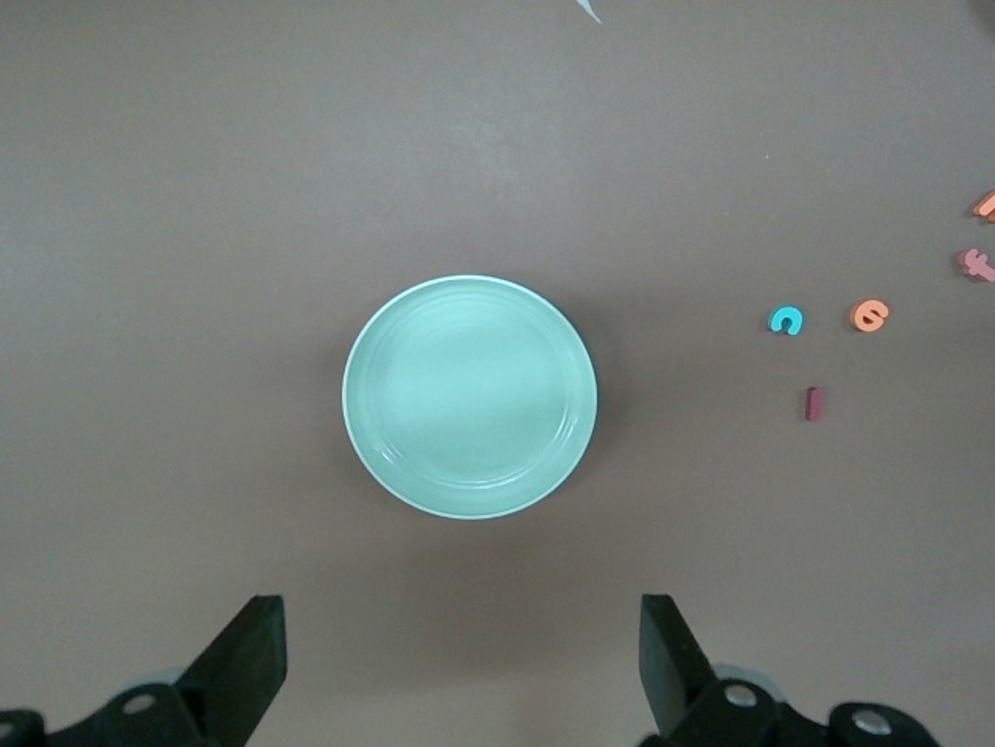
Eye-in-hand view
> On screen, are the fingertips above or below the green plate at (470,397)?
Below
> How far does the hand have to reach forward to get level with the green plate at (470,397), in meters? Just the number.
0.327
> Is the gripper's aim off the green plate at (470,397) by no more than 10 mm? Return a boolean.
False
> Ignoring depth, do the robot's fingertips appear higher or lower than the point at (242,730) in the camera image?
Higher
